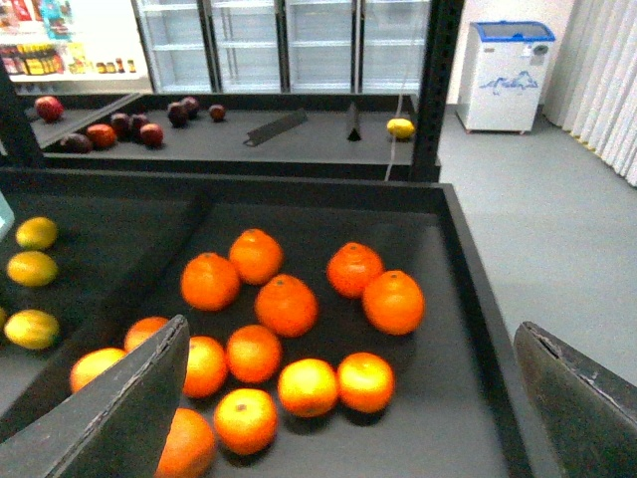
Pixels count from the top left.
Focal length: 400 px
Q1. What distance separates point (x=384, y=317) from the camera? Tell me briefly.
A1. From the lens, point (x=384, y=317) is about 581 mm away.

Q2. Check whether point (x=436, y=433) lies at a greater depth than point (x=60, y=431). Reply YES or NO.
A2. YES

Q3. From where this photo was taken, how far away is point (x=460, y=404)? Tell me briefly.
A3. Relative to the camera, point (x=460, y=404) sits at a depth of 513 mm.

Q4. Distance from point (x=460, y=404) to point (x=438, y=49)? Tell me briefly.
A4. A string stretched from point (x=438, y=49) to point (x=460, y=404) would measure 664 mm.

